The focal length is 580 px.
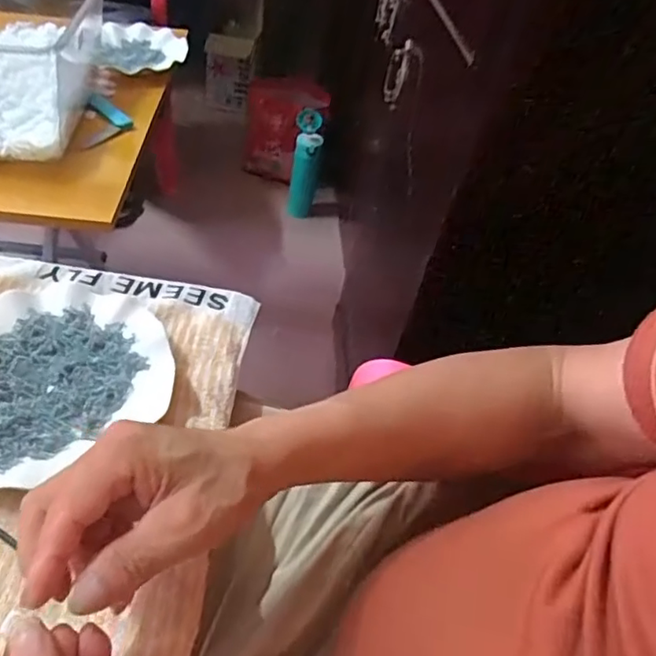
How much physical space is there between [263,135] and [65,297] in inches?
46.12

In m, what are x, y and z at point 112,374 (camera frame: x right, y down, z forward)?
(-0.165, 0.036, 0.422)

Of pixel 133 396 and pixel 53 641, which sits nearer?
pixel 53 641

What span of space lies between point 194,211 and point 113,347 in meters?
1.236

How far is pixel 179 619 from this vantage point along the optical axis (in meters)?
0.328

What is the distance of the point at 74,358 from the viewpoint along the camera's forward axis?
42.2 cm

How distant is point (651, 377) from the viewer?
33.6cm

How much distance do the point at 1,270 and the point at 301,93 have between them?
117.7cm

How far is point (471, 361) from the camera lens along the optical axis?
1.339ft

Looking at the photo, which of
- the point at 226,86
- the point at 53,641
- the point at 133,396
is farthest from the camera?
the point at 226,86

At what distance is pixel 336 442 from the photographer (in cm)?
34.9

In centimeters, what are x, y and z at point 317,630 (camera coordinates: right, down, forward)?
(-1.0, 19.0, 37.4)

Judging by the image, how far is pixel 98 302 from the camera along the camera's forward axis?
46.3cm

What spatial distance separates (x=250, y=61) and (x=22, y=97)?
1.040 m

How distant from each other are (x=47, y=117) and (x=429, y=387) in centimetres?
52.0

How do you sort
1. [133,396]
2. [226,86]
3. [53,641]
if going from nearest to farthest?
[53,641] → [133,396] → [226,86]

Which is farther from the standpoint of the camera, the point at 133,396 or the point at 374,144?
the point at 374,144

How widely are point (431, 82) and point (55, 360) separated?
0.593m

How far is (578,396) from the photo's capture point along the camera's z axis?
396 mm

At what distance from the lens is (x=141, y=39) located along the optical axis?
3.031ft

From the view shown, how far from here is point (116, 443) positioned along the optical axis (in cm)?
26.0

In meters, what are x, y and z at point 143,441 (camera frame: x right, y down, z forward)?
(-0.088, 0.054, 0.264)
